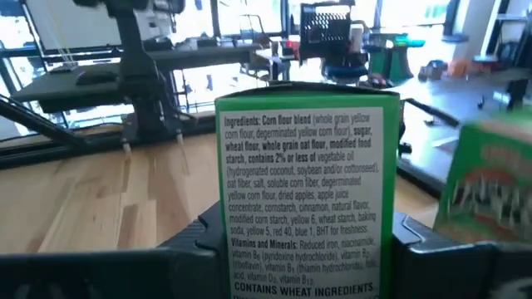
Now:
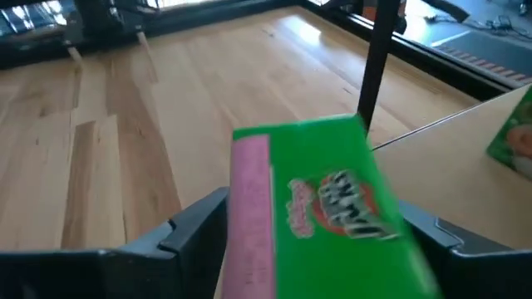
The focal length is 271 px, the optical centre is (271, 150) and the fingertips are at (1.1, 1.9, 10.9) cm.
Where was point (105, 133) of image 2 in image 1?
[146, 213]
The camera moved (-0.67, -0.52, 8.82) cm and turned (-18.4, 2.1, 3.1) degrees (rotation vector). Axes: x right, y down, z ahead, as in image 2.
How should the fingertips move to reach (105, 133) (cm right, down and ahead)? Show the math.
Match in image 1: (146, 213)
Lens distortion: small
Corrected for the turn = (146, 213) rotated by (18.4, -2.1, -3.1) degrees = (138, 132)
Parallax in x = 138 − 105 = 33 px
Pixels from centre = 138 − 271 = -133 px
Depth = (focal length × move right − pixels from centre × move ahead) / parallax = (271 × (-0.67) − (-133) × 8.82) / 33 = (-181.57 − (-1173.06)) / 33 = 991.49 / 33 = 30.0 cm
Right of the camera ≈ -18.6 cm
Down from the camera ≈ -1.9 cm
From the fingertips = (right, down, depth) − fingertips = (-18.6, -1.9, 30.0) − (1.1, 1.9, 10.9) = (-19.7, -3.8, 19.1) cm
Between the fingers? no
